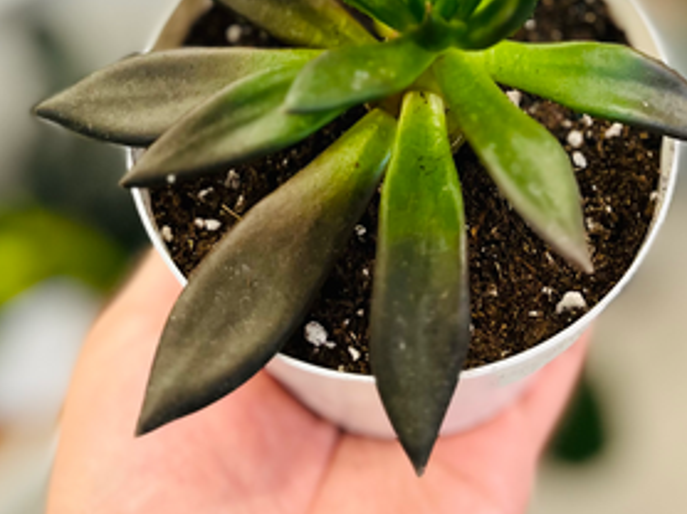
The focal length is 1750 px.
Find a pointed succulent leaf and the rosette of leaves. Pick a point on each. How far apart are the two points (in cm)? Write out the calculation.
Pointed succulent leaf: at (418, 280), depth ≈ 26.6 cm
Rosette of leaves: at (384, 67), depth ≈ 27.2 cm
Offset across the image ≈ 3.3 cm
Depth offset = 27.2 - 26.6 = 0.6 cm
Straight-line distance = sqrt(offset across the image^2 + depth offset^2) = sqrt(3.3^2 + 0.6^2) = 3.4 cm
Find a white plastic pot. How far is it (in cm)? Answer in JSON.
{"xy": [488, 379], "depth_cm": 30.2}
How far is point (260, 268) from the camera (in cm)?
27.4
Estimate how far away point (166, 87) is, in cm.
28.3
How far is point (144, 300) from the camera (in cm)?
35.9
